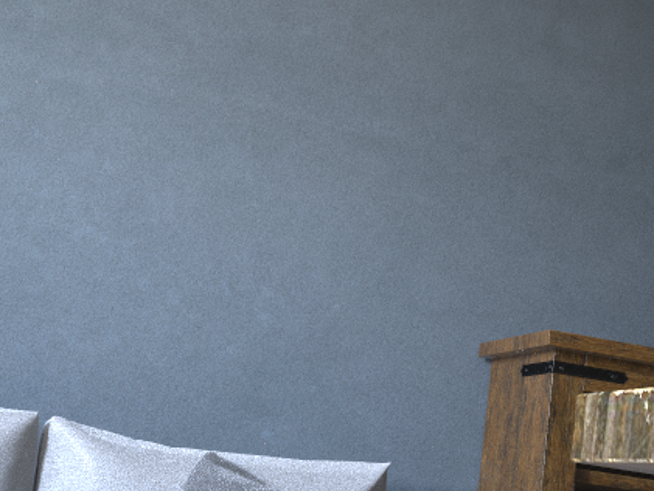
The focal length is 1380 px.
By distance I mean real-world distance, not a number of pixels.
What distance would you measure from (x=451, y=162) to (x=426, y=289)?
378mm

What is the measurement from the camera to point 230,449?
365 centimetres

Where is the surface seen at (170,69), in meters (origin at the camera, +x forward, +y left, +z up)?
(3.76, 0.43, 0.48)

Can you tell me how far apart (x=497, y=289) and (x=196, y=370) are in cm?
90

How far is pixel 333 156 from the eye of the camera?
385 cm

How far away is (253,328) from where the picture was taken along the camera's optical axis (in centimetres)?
372

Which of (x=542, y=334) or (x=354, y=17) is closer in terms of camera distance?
(x=542, y=334)

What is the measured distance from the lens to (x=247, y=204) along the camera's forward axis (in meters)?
3.76

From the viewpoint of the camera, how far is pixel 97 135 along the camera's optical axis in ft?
12.0

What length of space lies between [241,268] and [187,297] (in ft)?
0.56

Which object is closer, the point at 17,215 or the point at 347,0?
the point at 17,215

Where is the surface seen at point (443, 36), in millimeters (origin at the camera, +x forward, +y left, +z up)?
(4000, -336, 604)

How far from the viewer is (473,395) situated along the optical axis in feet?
12.7

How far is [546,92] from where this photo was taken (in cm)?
407

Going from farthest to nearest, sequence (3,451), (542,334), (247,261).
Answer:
1. (247,261)
2. (542,334)
3. (3,451)

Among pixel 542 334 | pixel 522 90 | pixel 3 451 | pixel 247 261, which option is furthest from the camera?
pixel 522 90

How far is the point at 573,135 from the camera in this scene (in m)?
4.07

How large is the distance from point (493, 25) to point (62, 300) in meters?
1.49

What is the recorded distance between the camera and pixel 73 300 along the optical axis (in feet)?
11.8

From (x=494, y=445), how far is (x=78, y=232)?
4.13 feet

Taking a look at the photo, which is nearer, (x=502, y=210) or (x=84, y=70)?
(x=84, y=70)

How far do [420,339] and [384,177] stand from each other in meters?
0.46

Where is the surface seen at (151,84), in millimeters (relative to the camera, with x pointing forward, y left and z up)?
(3735, 479, 438)
